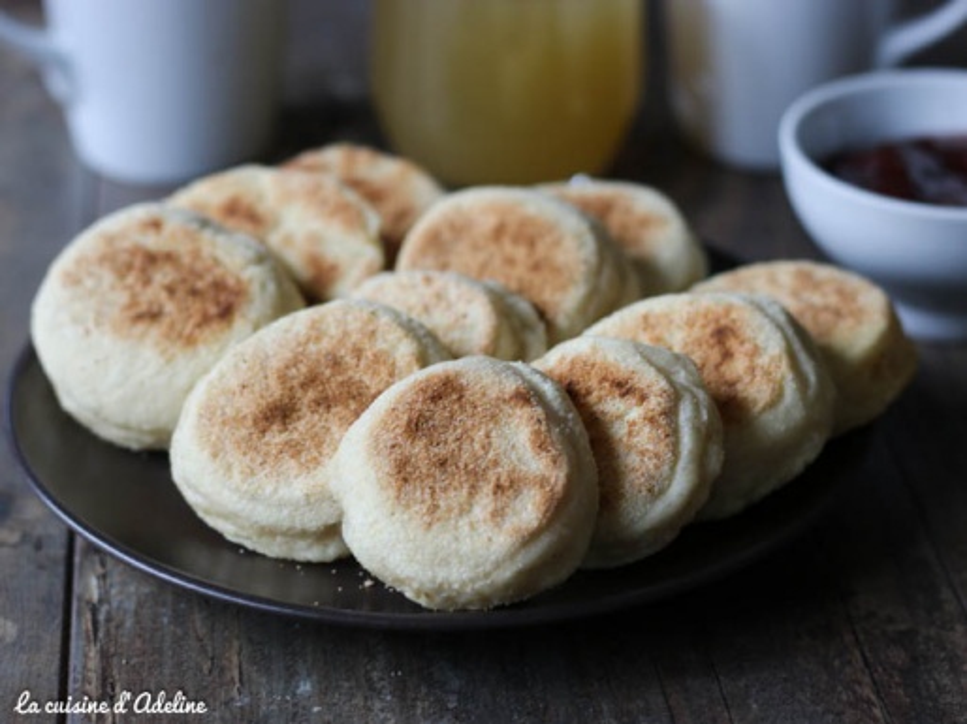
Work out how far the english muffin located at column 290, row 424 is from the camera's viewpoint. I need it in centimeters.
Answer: Its depth is about 63.6 centimeters.
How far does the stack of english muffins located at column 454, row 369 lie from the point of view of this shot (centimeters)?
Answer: Roughly 62.7 centimeters.
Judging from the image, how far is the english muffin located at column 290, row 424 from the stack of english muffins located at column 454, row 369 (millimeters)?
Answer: About 51 millimeters apart.
